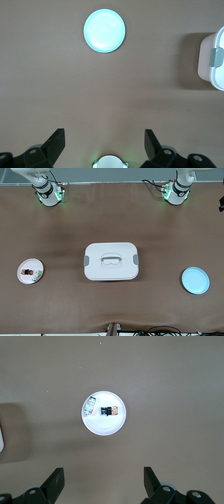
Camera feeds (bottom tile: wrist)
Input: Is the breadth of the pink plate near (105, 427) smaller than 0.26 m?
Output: Yes
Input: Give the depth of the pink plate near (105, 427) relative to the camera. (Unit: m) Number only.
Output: 0.586
